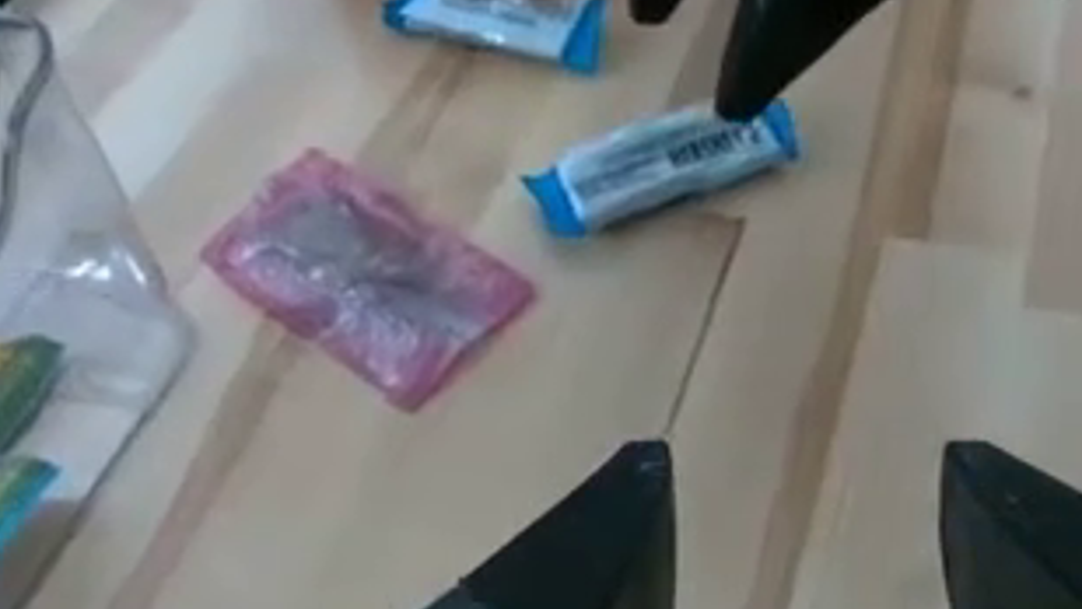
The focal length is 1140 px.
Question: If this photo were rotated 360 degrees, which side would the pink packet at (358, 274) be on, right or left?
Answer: left

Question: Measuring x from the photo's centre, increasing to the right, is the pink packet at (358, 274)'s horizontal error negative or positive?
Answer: negative

